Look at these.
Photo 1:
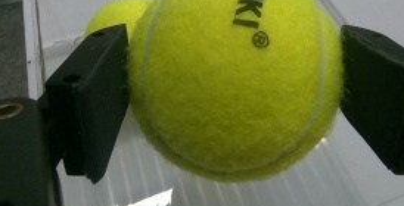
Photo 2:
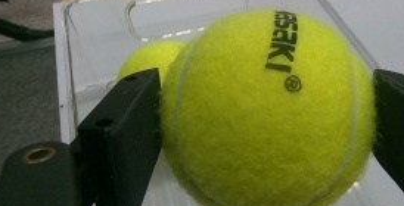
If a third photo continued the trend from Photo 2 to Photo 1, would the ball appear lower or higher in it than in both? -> higher
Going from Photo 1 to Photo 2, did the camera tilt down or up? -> up
